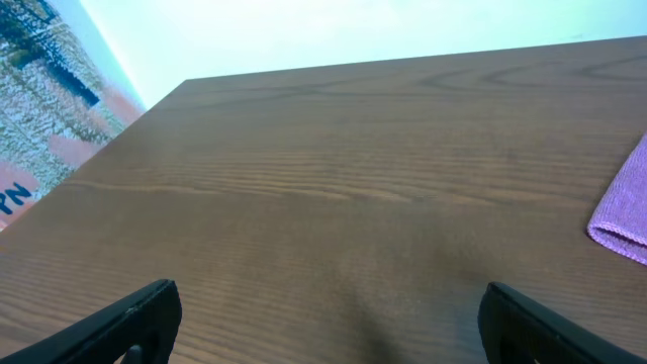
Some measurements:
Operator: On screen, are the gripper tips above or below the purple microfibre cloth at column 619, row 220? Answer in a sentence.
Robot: In the picture, the gripper tips are below the purple microfibre cloth at column 619, row 220.
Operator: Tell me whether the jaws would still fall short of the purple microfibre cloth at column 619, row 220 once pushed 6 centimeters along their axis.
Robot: yes
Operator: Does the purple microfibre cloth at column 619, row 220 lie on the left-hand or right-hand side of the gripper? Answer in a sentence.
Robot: The lateral correction needed for the purple microfibre cloth at column 619, row 220 is to the right.
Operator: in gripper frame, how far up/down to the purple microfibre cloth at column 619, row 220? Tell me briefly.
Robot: Go 6.5 centimeters down.
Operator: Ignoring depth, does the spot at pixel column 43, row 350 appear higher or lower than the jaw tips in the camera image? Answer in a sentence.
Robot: In the camera image, the spot at pixel column 43, row 350 appears lower than the jaw tips.
